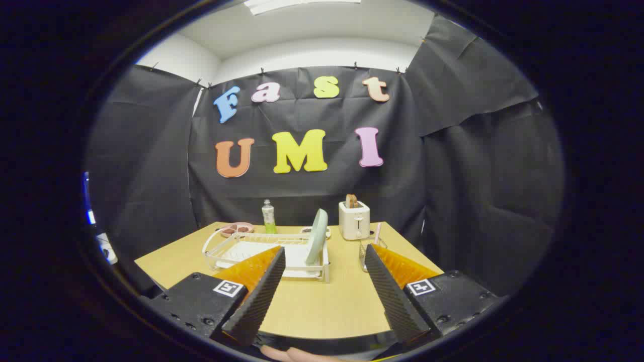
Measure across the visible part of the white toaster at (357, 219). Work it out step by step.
True size ≈ 13.4 cm
Edge pixels: (339, 220), (370, 219)
Apparent size = sqrt((370 - 339)^2 + (220 - 219)^2) = 31 px
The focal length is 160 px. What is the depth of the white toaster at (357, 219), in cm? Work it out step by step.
Distance from the camera = focal length * true size / apparent size = 160 * 13.4 / 31 = 69.2 cm
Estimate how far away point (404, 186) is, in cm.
100.9
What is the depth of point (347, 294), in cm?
31.5
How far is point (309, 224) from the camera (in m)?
0.99
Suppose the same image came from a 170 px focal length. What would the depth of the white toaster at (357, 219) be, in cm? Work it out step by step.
Distance from the camera = focal length * true size / apparent size = 170 * 13.4 / 31 = 73.5 cm
